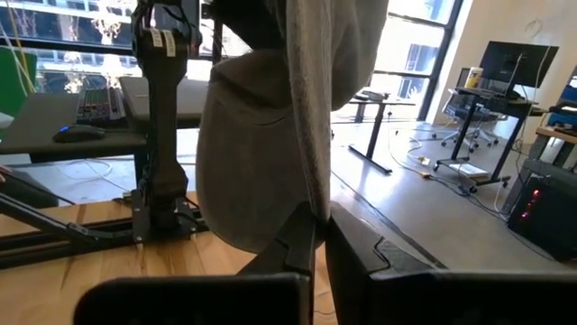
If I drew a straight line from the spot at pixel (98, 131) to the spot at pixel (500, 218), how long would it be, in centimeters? Approximately 316.6 centimeters.
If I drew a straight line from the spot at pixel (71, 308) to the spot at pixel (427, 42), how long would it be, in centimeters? Approximately 553.1 centimeters.
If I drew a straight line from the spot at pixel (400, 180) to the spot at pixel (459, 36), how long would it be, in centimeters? Approximately 301.6 centimeters.
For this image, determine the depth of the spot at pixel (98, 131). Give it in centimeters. 93.4 centimeters.
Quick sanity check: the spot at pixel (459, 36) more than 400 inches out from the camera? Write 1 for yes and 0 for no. 0
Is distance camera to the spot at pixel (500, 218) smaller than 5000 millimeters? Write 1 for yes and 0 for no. 1
